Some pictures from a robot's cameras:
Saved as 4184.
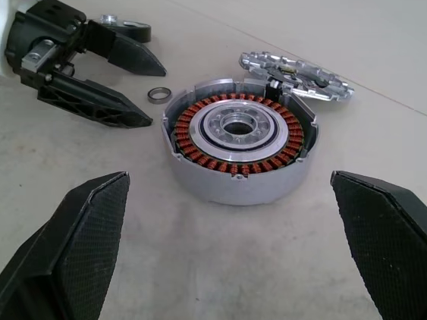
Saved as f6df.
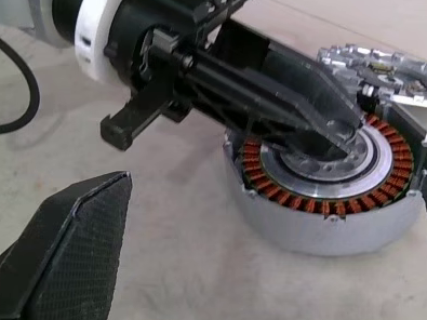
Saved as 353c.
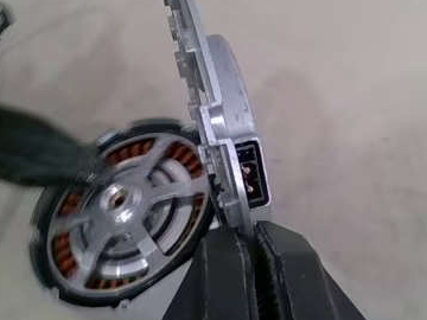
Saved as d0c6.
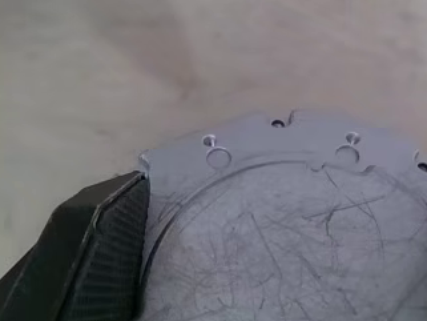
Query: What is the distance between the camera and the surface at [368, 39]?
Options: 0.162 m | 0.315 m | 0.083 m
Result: 0.162 m
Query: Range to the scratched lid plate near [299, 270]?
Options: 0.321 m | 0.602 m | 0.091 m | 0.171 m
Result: 0.091 m
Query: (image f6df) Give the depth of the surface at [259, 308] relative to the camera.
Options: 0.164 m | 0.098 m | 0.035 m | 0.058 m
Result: 0.164 m
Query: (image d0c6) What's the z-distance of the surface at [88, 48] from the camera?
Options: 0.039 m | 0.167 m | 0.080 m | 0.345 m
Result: 0.167 m
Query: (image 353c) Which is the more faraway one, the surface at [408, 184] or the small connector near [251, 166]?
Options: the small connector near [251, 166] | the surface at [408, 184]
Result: the surface at [408, 184]
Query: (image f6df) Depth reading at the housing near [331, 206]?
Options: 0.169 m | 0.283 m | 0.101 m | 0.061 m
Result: 0.169 m
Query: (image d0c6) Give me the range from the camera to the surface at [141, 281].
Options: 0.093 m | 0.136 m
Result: 0.093 m
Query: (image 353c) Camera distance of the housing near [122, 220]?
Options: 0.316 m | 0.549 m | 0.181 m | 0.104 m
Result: 0.181 m
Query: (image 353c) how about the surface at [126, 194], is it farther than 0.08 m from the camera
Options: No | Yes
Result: Yes
